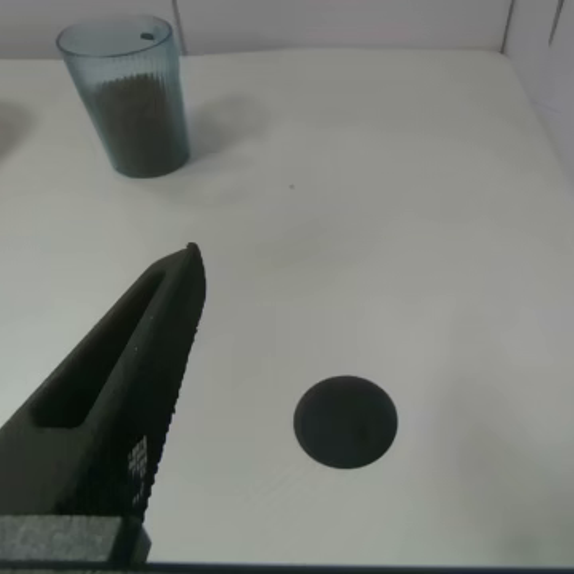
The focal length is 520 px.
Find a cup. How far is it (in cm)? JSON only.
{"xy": [128, 96], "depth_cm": 38.9}
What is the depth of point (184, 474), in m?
0.267
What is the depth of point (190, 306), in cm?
11.4
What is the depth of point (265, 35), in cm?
64.0
